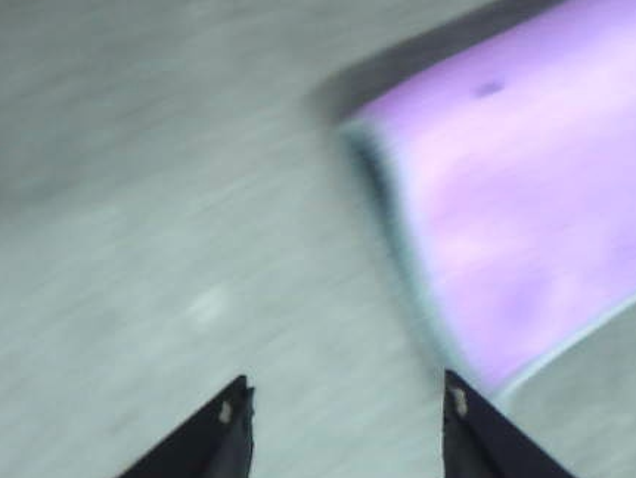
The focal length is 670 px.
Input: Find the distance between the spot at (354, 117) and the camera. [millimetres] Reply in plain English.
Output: From where the picture was taken, the spot at (354, 117) is about 197 mm away.
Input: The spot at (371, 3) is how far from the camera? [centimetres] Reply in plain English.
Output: From where the picture was taken, the spot at (371, 3) is about 21.1 cm away.
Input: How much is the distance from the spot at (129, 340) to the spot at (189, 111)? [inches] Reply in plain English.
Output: The distance from the spot at (129, 340) to the spot at (189, 111) is 2.8 in.
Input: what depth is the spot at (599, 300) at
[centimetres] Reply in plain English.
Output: The spot at (599, 300) has a depth from the camera of 25.1 cm.
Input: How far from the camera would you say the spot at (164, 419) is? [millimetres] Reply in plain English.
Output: The depth of the spot at (164, 419) is 212 mm.
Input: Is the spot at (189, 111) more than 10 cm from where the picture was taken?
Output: yes
